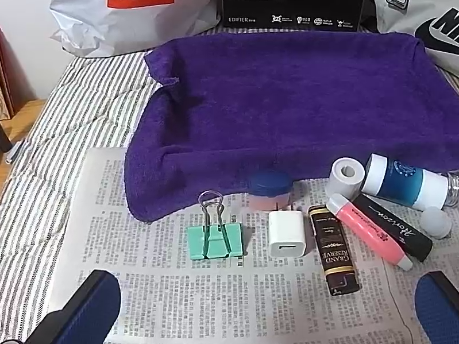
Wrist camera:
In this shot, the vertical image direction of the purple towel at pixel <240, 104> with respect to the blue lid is up.
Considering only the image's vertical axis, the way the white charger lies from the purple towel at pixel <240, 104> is down.
